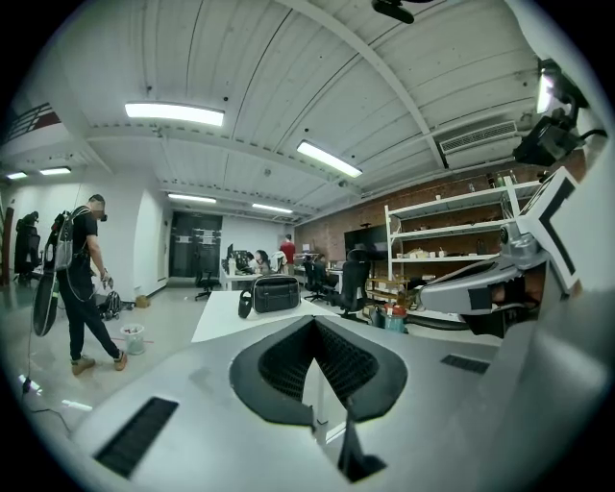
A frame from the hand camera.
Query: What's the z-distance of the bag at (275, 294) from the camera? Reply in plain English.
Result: Around 0.67 metres.
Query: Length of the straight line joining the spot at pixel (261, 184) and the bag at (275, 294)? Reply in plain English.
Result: It's about 3.28 metres.
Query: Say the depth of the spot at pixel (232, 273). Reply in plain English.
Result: Looks like 2.07 metres.
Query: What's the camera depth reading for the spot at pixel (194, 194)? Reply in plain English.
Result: Looks like 3.00 metres.
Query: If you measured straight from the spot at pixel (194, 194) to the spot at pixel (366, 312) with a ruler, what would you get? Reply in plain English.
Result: That's roughly 4.63 metres.
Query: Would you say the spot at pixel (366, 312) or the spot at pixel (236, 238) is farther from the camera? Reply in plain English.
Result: The spot at pixel (236, 238), by depth.
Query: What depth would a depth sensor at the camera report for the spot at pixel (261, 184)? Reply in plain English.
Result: About 3.26 metres.
